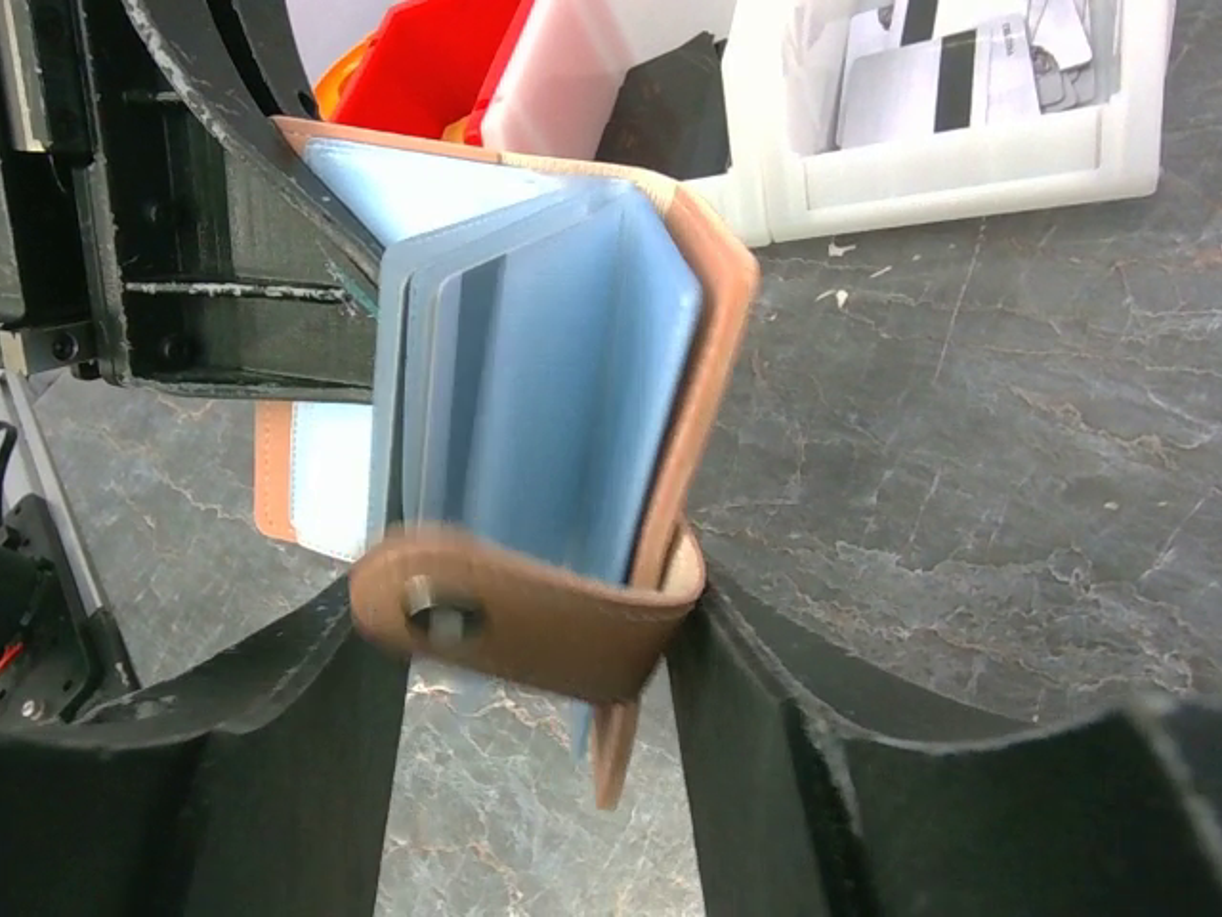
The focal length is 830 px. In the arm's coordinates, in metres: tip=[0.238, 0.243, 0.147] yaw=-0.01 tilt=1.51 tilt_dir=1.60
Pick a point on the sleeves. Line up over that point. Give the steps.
Sleeves: pixel (543, 365)
Where the gripper would land: (751, 749)
Gap right in the picture ≈ 0.021 m, ignoring height (the point only appears left of the landing spot because of the viewpoint)
Gap up in the picture ≈ 0.008 m
Picture right, in the arm's axes = (cos(yaw), sin(yaw)) = (cos(-0.01), sin(-0.01)) = (1.000, -0.010)
Picture up, in the arm's axes = (-sin(yaw), cos(yaw)) = (0.010, 1.000)
Move = gap right · picture right + gap up · picture up = 0.021 · (1.000, -0.010) + 0.008 · (0.010, 1.000) = (0.021, 0.008) m
Goal = tip + move = (0.238, 0.243) + (0.021, 0.008) = (0.259, 0.251) m
Length of the move = √(0.021² + 0.008²) = 0.022 m
Lined up already (within 0.02 m)? 0.022 ≥ 0.02, so no
